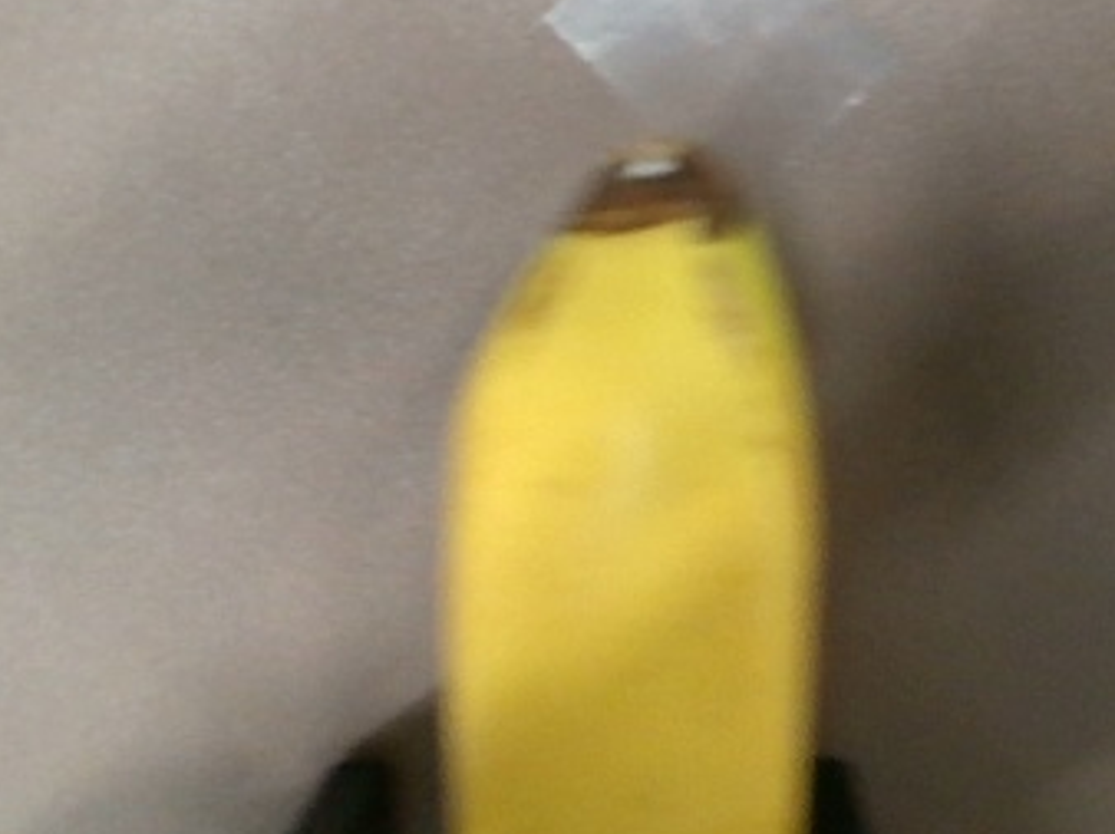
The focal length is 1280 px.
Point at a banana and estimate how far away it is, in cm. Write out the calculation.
Location: (635, 479)
Edge pixels: (448, 630), (814, 637)
Apparent size = √((814 − 448)² + (637 − 630)²) = 366 px
Physical size ≈ 3.4 cm
Distance from the camera = focal length × physical size / apparent size = 1280 × 3.4 / 366 = 11.9 cm
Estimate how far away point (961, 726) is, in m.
0.148
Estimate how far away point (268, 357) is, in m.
0.139
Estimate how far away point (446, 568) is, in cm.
14.4
